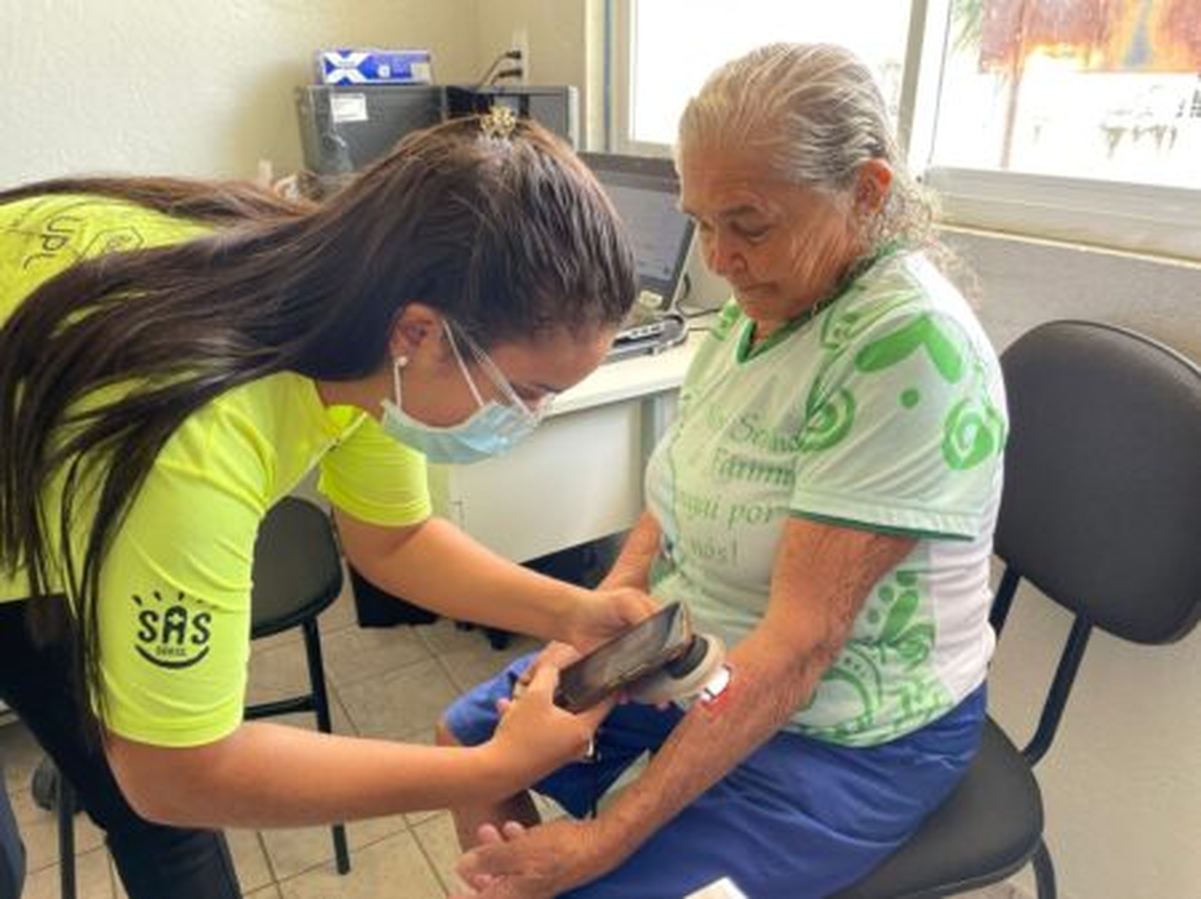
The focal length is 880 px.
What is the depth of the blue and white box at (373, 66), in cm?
227.0
